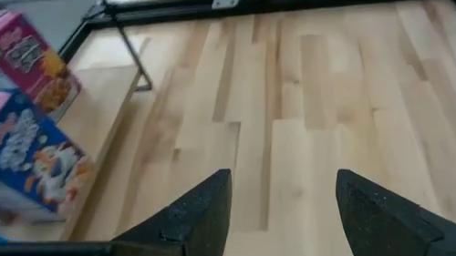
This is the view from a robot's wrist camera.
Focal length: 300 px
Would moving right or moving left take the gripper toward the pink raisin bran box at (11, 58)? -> left
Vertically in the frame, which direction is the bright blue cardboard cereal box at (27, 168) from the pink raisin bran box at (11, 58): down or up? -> down
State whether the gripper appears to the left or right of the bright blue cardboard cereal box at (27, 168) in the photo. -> right
